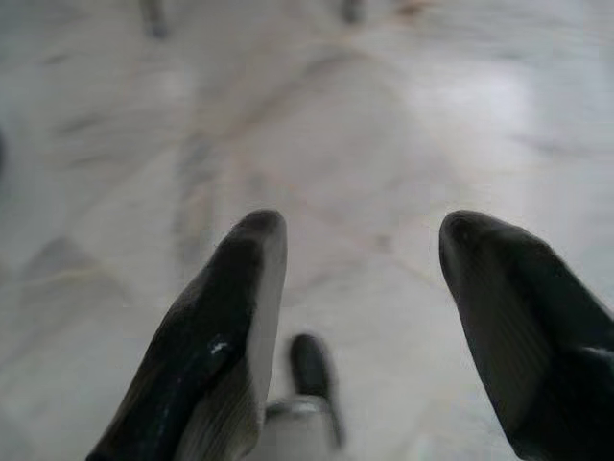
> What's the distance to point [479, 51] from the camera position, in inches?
33.2 in
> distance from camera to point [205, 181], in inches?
32.6 in
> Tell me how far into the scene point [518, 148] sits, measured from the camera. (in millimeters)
812 mm
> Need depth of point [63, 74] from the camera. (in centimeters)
90.0 cm
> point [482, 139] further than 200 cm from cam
Nope
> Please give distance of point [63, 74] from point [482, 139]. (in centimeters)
94.1 cm
